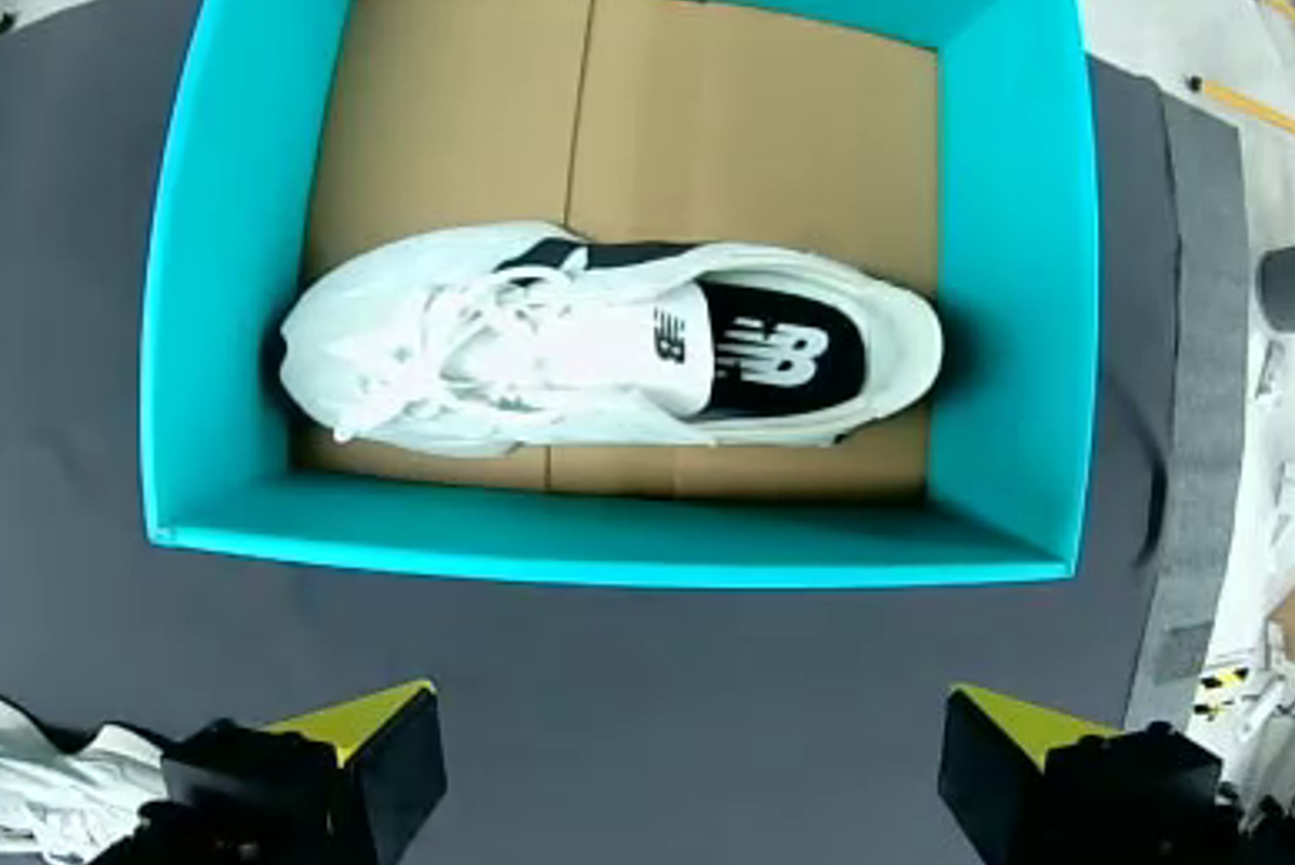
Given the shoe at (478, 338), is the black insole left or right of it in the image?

right

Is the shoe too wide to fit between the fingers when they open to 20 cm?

no

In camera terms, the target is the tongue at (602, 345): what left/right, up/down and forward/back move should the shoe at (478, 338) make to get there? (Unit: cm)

5.0 cm to the right, then 0.4 cm down, then 0.0 cm back

